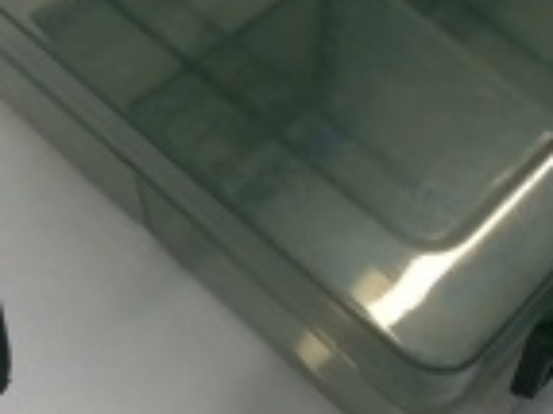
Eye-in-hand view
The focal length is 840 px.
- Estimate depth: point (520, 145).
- 13 centimeters
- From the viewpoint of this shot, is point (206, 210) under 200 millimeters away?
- yes
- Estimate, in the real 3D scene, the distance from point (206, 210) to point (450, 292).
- 4 centimeters
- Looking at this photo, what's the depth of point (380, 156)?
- 13 centimeters
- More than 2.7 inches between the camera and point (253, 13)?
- yes
